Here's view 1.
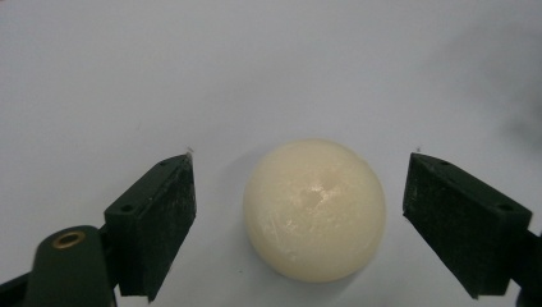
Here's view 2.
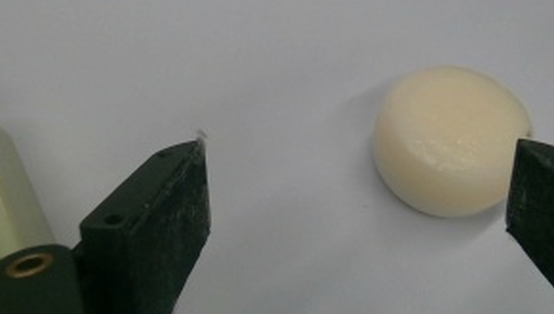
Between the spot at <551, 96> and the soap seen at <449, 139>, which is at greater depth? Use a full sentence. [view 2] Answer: Of the spot at <551, 96> and the soap seen at <449, 139>, the one with the larger depth is the spot at <551, 96>.
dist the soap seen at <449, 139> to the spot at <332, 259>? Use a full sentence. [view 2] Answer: In the real scene, the soap seen at <449, 139> and the spot at <332, 259> are separated by 6.8 cm, point to point.
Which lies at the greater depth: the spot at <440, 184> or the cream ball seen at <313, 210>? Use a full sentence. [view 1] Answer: Of the pair the spot at <440, 184> and the cream ball seen at <313, 210>, the one farther out is the cream ball seen at <313, 210>.
